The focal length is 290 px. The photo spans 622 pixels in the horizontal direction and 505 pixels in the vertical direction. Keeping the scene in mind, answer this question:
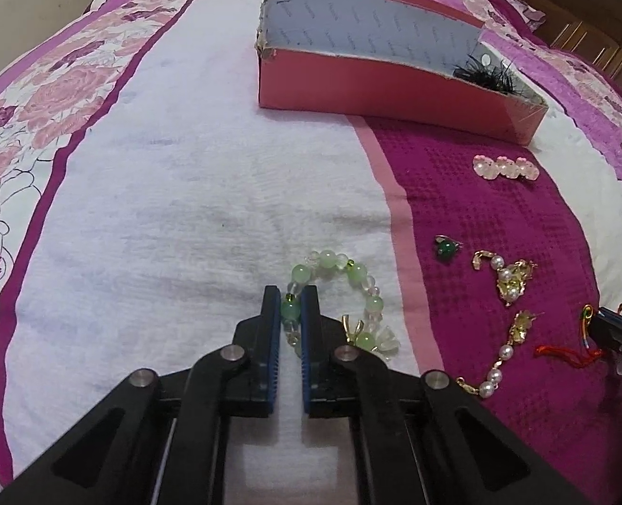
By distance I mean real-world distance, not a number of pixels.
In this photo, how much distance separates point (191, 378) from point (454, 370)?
10.2cm

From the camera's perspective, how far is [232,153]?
0.150 meters

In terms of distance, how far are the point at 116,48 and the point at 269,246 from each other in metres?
0.338

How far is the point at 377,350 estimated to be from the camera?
11.0 cm

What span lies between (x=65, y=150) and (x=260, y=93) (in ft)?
0.472

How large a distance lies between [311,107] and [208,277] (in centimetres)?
13.4

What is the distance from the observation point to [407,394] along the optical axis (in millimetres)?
71

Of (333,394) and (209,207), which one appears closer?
(333,394)

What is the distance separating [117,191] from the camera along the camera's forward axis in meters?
0.127

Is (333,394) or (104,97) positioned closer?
(333,394)

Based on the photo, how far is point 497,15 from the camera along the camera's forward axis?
2.695ft

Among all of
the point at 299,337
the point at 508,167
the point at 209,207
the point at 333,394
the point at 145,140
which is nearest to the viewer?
the point at 333,394

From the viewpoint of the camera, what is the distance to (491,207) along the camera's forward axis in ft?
0.509

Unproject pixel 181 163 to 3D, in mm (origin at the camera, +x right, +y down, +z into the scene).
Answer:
(-70, -47, 142)

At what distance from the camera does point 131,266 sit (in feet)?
0.358

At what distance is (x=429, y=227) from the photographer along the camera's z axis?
0.458 feet

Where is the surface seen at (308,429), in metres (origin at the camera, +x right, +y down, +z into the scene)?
(0.000, 0.063, 0.091)

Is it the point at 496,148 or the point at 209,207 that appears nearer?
the point at 209,207

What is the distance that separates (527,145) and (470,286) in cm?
19.8

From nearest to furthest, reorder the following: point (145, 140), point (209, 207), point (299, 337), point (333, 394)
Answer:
point (333, 394) < point (299, 337) < point (209, 207) < point (145, 140)

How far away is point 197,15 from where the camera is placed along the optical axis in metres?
0.323

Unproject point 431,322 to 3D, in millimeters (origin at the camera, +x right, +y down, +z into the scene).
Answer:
(52, 31, 118)

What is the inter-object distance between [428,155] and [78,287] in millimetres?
209
